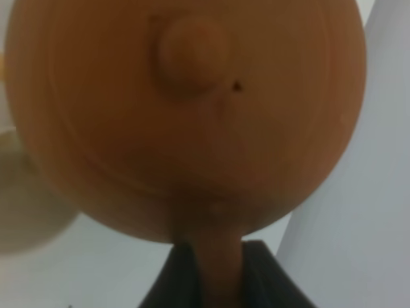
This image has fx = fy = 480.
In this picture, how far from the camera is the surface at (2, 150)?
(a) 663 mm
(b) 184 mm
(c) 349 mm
(b) 184 mm
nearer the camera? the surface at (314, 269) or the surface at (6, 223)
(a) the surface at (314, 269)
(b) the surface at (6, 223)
(b) the surface at (6, 223)
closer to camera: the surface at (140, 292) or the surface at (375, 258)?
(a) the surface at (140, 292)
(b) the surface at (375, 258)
(a) the surface at (140, 292)
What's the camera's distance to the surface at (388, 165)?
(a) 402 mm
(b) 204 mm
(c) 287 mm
(a) 402 mm
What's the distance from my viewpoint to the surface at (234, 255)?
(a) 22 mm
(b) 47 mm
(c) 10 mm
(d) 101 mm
(d) 101 mm
